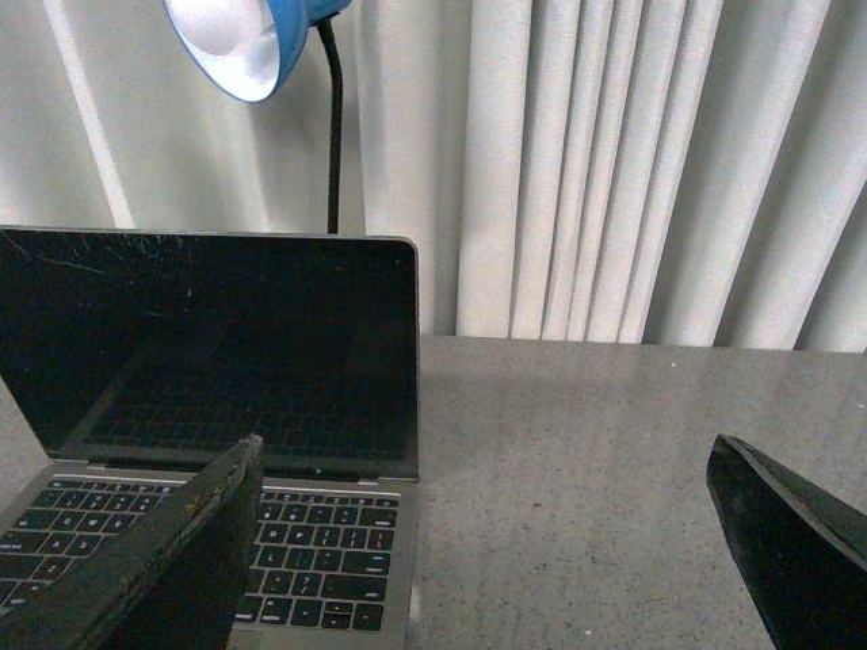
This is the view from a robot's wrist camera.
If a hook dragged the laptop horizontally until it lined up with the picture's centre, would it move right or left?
right
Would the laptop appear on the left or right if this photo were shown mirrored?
right
